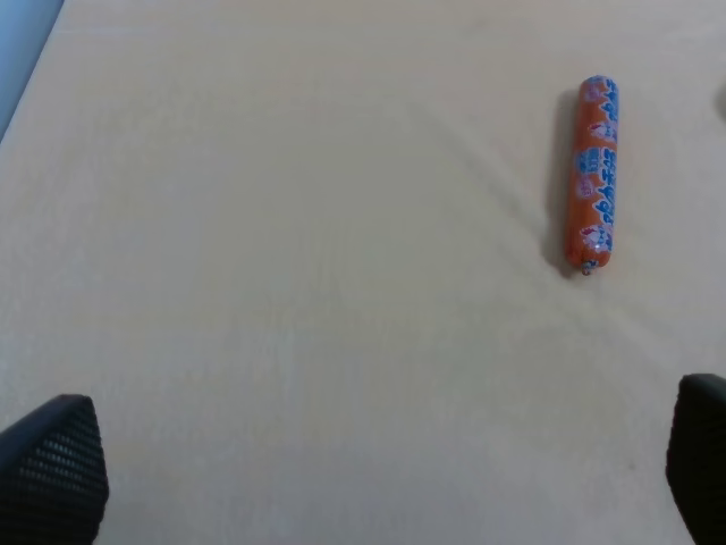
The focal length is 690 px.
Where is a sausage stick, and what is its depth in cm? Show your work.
Location: (596, 170)
Endpoints: (571, 174), (615, 176)
Size in pixels = √((615 - 571)² + (176 - 174)²) = 44 px
Real size ≈ 2.7 cm
Distance from the camera = focal length × real size / size in pixels = 690 × 2.7 / 44 = 42.3 cm
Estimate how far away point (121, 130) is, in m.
0.479
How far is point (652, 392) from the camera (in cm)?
38.5
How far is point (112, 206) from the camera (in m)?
0.443
